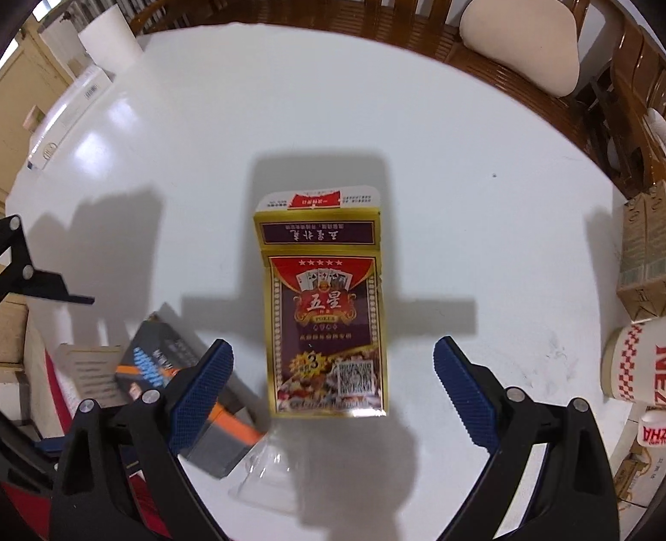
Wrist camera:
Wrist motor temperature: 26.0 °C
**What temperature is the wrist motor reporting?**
The wrist motor is reporting 26.0 °C.

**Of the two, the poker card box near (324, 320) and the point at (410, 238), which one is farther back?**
the point at (410, 238)

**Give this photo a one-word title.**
Tabletop

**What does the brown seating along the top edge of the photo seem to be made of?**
Polished wood

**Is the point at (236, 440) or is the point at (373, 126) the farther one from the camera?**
the point at (373, 126)

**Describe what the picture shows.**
A gripper with two blue-padded fingers hovers over a white table holding a red, purple and gold card box, with other packages and wooden seating around the edges.

